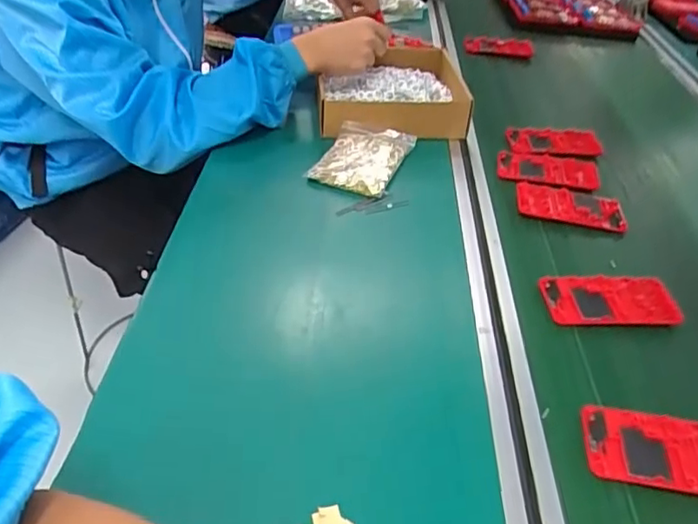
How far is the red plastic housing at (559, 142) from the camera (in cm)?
80.1
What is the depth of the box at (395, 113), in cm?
83.7
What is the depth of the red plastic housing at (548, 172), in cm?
74.7
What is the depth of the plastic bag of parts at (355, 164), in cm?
73.1
